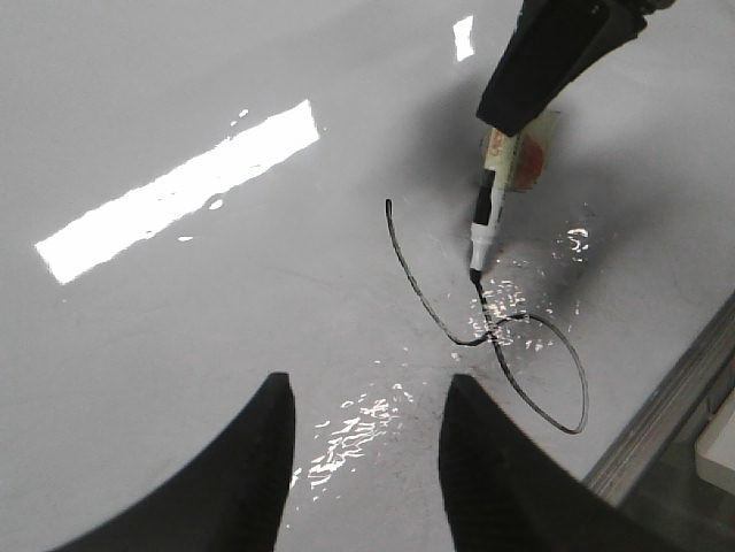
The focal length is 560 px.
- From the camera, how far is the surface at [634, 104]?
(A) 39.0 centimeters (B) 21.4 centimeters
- (A) 39.0 centimeters
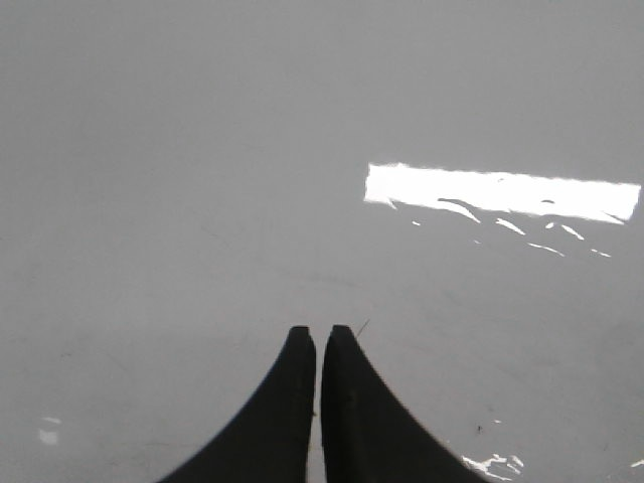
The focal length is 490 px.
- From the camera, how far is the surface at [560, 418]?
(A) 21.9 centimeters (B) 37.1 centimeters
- (A) 21.9 centimeters
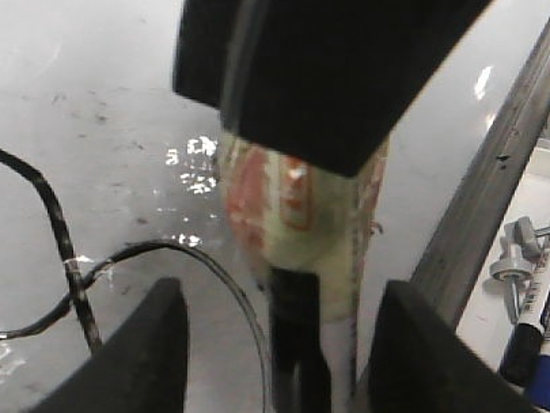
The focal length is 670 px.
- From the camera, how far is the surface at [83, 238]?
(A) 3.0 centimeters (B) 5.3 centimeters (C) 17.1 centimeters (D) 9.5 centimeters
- (C) 17.1 centimeters
